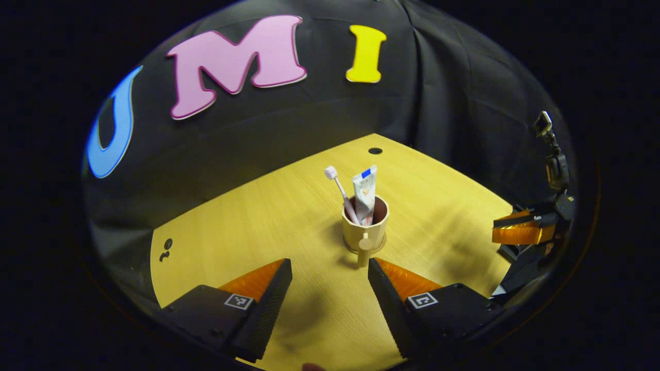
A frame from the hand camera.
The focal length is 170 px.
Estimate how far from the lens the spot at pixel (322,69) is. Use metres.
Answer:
~0.396 m
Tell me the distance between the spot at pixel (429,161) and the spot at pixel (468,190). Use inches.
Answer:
~8.4 in
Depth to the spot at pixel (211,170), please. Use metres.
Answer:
~0.429 m
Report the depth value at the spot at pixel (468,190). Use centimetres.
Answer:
~40.3 cm
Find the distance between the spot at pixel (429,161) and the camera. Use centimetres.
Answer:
~55.2 cm
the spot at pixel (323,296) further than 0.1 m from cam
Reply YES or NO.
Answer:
YES
